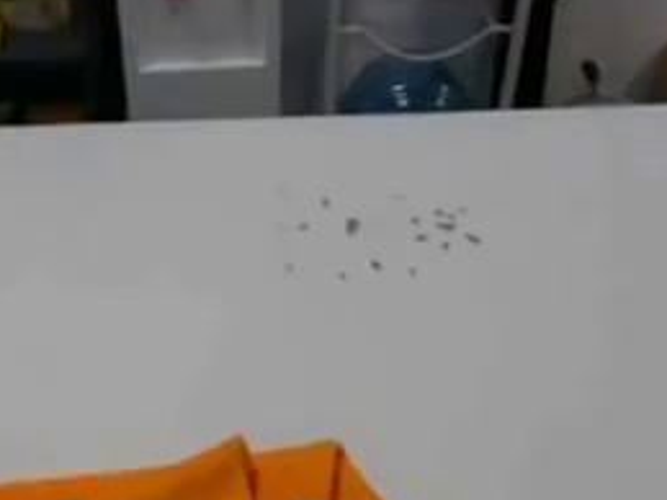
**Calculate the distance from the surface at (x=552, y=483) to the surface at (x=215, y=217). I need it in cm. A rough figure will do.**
26 cm.

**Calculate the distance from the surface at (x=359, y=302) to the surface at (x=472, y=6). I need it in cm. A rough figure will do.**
164 cm.

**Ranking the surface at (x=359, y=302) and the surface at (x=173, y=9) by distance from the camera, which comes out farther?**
The surface at (x=173, y=9).

